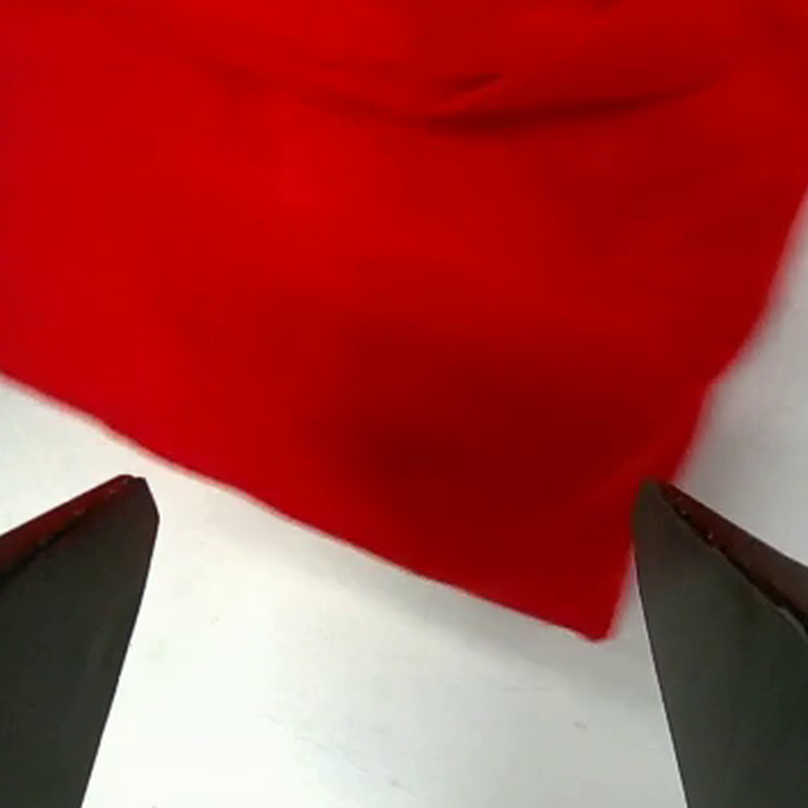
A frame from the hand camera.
forward end effector travel left to the red cloth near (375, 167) (inches): 4.1
the red cloth lateral position vs fingertips (inches): 0.3 left
